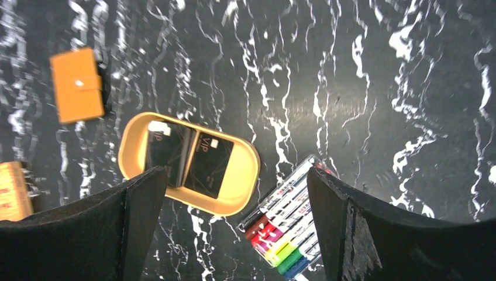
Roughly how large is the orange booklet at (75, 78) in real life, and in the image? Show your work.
Actual size ≈ 10.7 cm
Opposite edges: (71, 51), (83, 119)
Size in pixels = √((83 - 71)² + (119 - 51)²) = 69 px
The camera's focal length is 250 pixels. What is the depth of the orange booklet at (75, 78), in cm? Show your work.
Distance from the camera = focal length · actual size / size in pixels = 250 · 10.7 / 69 = 38.8 cm
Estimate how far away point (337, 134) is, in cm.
33.5
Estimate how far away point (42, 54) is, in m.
0.42
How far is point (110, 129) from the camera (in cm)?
39.7
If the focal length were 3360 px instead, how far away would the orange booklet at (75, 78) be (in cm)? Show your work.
Distance from the camera = focal length · actual size / size in pixels = 3360 · 10.7 / 69 = 521.0 cm
